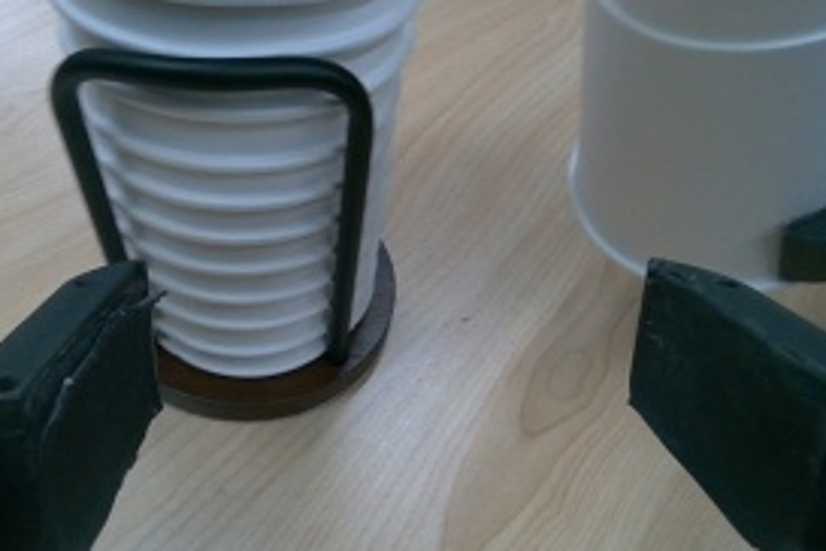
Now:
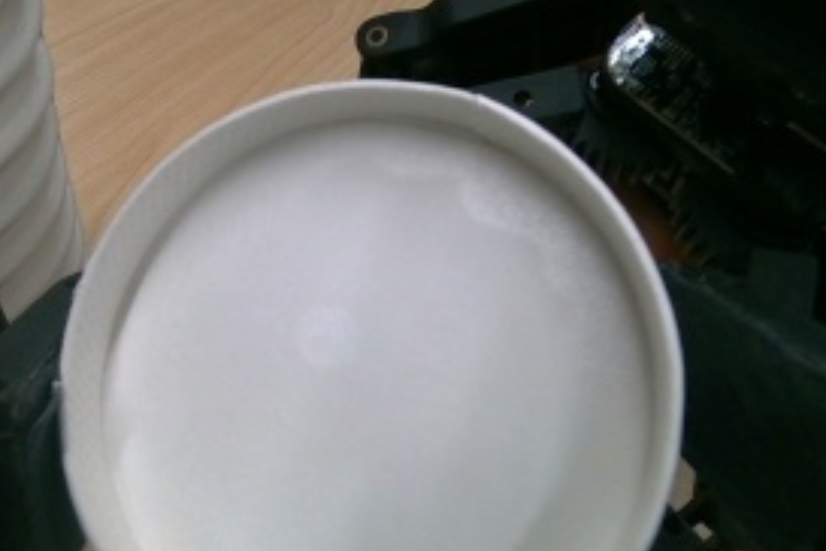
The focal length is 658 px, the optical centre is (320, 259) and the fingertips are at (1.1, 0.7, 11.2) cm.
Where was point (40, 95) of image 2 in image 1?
[409, 38]
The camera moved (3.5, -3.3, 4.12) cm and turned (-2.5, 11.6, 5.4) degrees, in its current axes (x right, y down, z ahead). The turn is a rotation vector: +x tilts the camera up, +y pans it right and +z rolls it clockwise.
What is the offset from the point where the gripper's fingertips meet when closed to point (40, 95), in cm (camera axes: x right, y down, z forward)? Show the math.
Same point in image 1: (409, 38)
Lens distortion: small
Without the rotation = (409, 38) rotated by (2.5, -11.6, -5.4) degrees = (253, 5)
Disparity in x = 253 - 40 = 213 px
Pixels from centre = 253 - 320 = -67 px
Depth = (focal length · move right - pixels from centre · move ahead) / disparity = (658 · 3.5 - (-67) · 4.12) / 213 = (2303 - (-276.04)) / 213 = 2579.04 / 213 = 12.1 cm
Right of the camera = (x - centre x) · depth / focal length = (40 - 320) · 12.1 / 658 = -5.1 cm
Down from the camera = (y - centre y) · depth / focal length = (95 - 259) · 12.1 / 658 = -3.0 cm
Offset = (right, down, depth) - fingertips = (-5.1, -3.0, 12.1) - (1.1, 0.7, 11.2) = (-6.2, -3.7, 0.9) cm
If I closed now, would that point be between the fingertips? no
